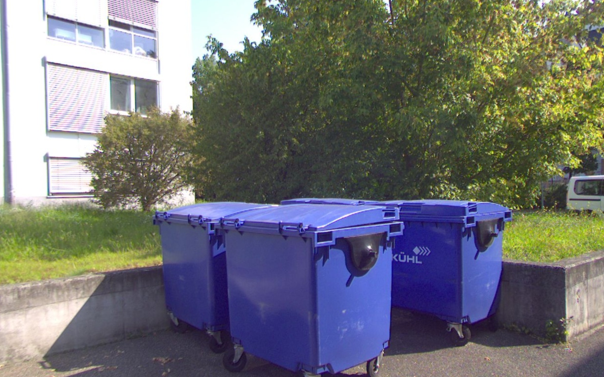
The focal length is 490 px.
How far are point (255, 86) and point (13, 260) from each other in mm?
4994

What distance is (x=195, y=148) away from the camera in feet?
35.4

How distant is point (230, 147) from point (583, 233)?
6286 mm

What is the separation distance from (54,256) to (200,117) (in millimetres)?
5084

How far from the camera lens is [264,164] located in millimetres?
9988

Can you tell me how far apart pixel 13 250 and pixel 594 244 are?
280 inches

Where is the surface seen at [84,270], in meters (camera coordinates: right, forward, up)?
(-2.23, 4.97, -0.81)

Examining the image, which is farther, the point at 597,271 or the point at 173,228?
the point at 597,271

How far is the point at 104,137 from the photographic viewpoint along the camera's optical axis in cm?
1357

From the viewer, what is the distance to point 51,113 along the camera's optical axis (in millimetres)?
16285

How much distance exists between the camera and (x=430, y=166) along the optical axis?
9.08 metres

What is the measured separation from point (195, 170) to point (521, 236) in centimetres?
760

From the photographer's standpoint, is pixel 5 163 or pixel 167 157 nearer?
pixel 167 157

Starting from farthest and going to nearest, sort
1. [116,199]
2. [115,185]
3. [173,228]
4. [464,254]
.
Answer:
[116,199] → [115,185] → [173,228] → [464,254]

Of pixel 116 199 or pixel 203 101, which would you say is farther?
pixel 116 199

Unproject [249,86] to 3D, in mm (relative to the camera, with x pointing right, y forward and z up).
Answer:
(-976, 9072, 1828)

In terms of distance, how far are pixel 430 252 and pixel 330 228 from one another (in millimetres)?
1810

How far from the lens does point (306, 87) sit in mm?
10023

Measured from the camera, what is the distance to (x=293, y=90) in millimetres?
8979

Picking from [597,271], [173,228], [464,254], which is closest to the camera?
[464,254]

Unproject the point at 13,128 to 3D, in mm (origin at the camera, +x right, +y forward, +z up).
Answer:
(-9217, 15429, 1848)

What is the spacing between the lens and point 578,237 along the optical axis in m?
6.36

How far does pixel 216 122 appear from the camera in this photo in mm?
10415
